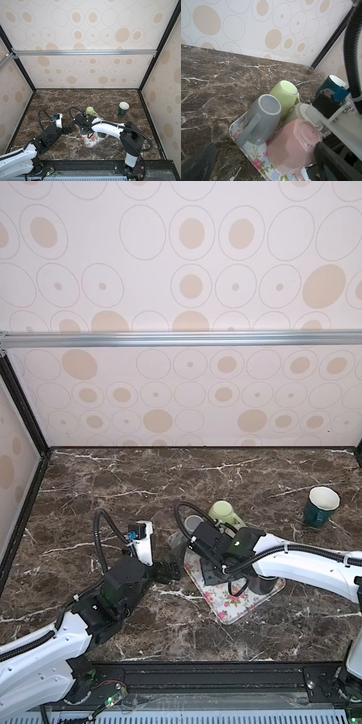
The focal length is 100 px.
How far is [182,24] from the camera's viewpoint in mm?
386

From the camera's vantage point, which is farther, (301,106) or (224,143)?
(301,106)

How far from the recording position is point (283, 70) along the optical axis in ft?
1.91

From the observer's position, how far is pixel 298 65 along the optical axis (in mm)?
720

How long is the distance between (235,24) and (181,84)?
34.8 cm

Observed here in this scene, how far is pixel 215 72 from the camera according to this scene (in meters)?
0.37

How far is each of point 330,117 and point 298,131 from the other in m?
0.06

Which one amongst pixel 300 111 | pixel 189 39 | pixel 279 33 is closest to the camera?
pixel 300 111

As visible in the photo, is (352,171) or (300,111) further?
(300,111)

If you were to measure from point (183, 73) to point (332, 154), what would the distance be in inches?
16.08

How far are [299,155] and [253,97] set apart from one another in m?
0.23

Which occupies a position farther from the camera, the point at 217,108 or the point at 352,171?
the point at 217,108

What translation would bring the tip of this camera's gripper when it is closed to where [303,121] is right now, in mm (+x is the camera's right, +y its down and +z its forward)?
(69, 5, 109)

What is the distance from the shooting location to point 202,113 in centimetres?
24.7

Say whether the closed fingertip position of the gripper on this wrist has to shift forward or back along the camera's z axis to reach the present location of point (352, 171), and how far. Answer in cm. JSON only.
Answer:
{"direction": "back", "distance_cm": 2.9}

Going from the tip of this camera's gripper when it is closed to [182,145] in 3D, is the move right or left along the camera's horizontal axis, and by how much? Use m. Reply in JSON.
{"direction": "left", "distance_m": 0.172}

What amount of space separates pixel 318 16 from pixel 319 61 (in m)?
0.32

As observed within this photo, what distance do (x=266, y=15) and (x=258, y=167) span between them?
57.1cm

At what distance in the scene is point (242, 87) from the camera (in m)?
0.36

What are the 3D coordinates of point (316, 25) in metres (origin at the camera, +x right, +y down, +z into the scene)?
(0.272, -0.369, 0.640)

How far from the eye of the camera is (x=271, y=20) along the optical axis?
1.703 ft

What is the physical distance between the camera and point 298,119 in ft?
0.67

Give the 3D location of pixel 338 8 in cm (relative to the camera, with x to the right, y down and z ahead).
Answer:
(38.8, -44.4, 61.6)

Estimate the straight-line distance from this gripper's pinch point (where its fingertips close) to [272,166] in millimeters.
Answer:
171

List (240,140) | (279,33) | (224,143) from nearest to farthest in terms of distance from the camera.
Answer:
(240,140) < (224,143) < (279,33)

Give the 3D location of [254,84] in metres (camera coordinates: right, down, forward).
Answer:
(-0.071, -0.022, 0.402)

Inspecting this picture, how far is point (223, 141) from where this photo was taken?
0.23m
